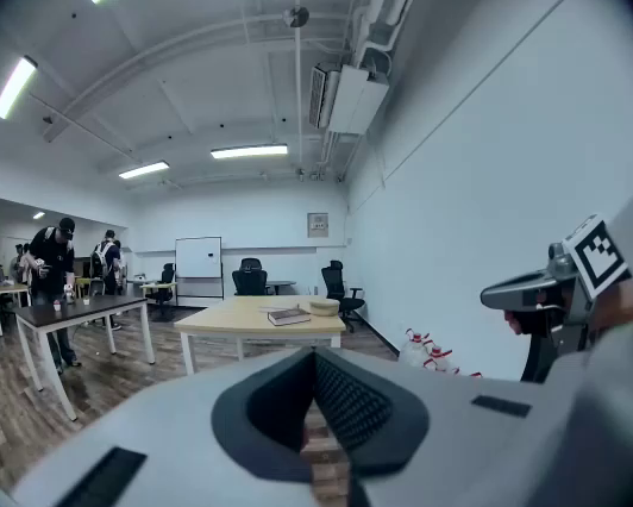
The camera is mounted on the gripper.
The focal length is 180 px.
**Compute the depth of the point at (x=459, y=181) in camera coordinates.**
~1.03m.

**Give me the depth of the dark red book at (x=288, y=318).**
~0.97m.

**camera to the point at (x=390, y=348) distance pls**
~2.02m.

